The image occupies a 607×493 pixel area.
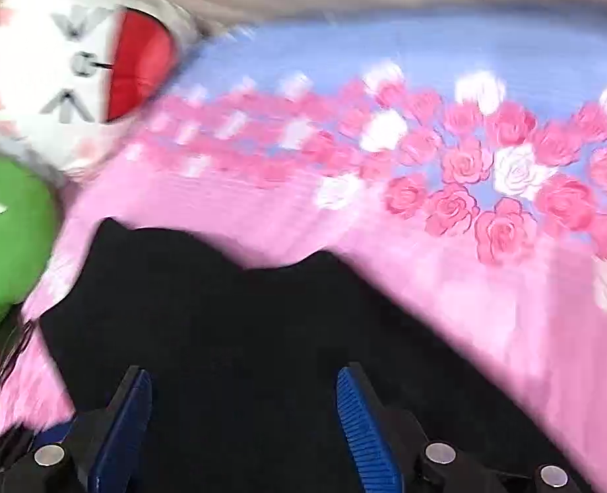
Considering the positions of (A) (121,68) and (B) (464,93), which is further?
(A) (121,68)

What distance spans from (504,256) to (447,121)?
10.9 centimetres

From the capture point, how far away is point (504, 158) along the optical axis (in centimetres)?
21.7

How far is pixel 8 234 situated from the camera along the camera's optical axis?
528 mm

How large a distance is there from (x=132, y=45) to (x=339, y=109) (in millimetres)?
373

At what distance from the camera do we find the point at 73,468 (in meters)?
0.064

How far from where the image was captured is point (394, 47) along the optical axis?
1.043 ft

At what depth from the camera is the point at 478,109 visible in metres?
0.243

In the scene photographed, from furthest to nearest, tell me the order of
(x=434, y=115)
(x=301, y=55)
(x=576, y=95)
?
(x=301, y=55)
(x=434, y=115)
(x=576, y=95)

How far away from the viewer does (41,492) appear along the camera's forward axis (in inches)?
2.08

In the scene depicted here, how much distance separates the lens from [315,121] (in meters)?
0.334

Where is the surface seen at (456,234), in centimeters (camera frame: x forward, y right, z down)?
(21.8, 8.6, -0.7)

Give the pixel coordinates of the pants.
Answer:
(276, 424)

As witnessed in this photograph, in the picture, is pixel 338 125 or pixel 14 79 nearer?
pixel 338 125

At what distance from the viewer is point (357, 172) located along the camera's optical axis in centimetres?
28.4

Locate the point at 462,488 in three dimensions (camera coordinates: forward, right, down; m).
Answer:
(0.065, 0.033, 0.046)

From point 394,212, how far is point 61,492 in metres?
0.229

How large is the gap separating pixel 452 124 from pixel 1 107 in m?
0.620
